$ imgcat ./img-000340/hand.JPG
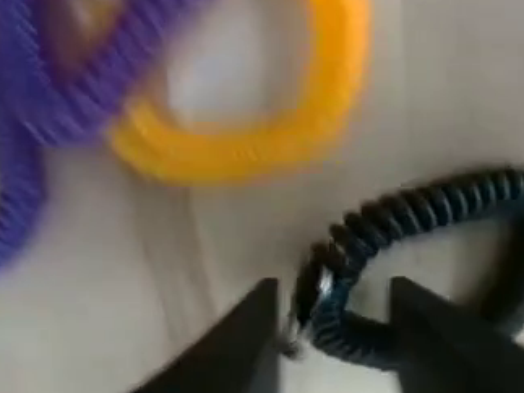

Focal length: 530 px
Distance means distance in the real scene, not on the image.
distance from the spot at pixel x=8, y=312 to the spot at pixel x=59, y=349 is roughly 1.3 centimeters
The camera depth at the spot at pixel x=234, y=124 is 10.0 centimeters.
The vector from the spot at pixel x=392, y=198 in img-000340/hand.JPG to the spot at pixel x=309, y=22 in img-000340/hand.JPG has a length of 3.7 centimeters.
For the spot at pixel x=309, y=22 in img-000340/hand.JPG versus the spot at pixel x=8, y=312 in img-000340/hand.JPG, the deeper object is the spot at pixel x=8, y=312 in img-000340/hand.JPG.
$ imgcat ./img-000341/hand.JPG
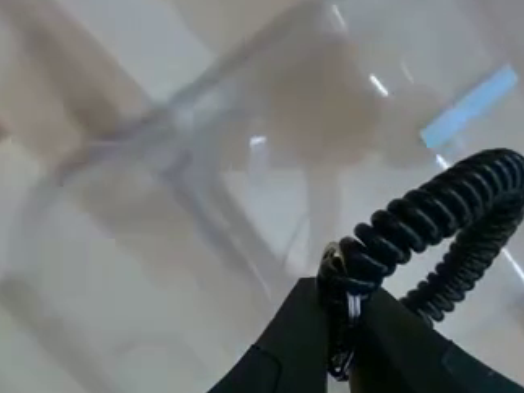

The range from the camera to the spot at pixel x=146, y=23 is 21.7 centimeters.
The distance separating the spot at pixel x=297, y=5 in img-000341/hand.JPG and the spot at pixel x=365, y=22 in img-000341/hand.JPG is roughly 2.8 centimeters.
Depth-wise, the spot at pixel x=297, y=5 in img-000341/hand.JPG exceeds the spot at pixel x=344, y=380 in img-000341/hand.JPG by 11.7 centimeters.
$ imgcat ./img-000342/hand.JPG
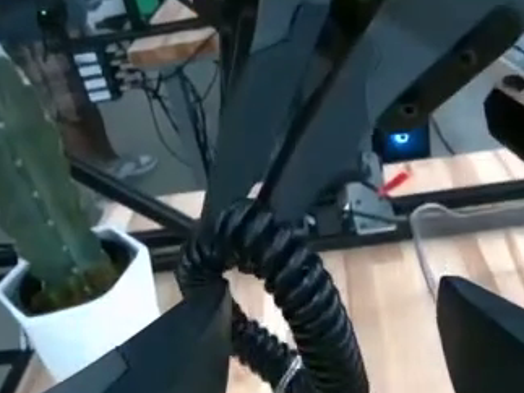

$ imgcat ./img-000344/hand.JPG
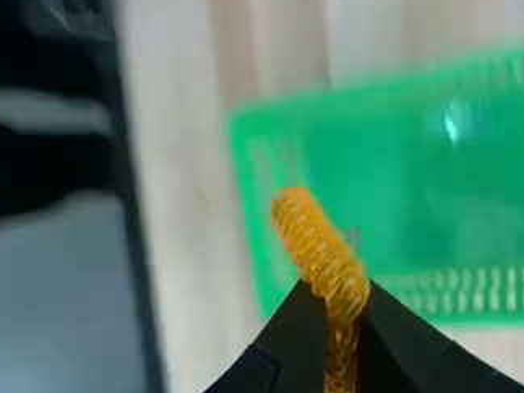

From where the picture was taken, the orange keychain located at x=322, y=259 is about 9.8 centimeters away.
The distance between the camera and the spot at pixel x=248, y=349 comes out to 7.4 centimeters.
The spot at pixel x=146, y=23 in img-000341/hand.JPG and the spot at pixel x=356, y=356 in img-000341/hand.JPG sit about 17.3 centimeters from each other.
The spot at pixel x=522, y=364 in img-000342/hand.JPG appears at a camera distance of 7.2 centimeters.
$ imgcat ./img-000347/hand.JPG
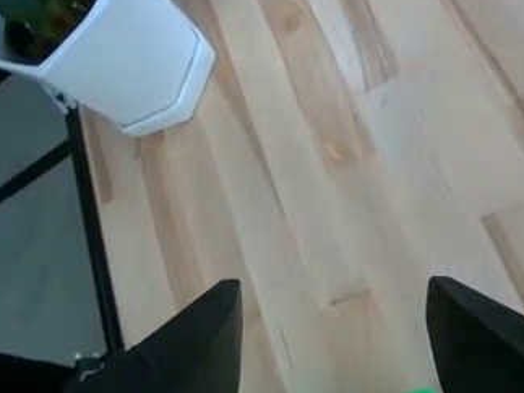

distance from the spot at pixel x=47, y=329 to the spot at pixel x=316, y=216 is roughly 157.1 centimeters
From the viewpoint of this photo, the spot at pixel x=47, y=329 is 173.4 centimeters away.
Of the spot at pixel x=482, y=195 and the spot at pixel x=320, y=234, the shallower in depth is the spot at pixel x=482, y=195.
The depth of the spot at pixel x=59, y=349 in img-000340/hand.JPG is 11.9 centimeters.
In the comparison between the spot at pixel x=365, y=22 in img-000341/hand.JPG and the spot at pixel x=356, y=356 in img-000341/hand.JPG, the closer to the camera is the spot at pixel x=356, y=356 in img-000341/hand.JPG.
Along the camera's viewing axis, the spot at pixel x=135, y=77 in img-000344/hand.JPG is 35.0 centimeters out.
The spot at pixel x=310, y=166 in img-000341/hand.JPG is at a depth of 22.6 centimeters.
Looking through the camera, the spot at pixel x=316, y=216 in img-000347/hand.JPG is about 40.9 centimeters away.
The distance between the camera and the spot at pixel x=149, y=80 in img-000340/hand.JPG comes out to 9.7 centimeters.
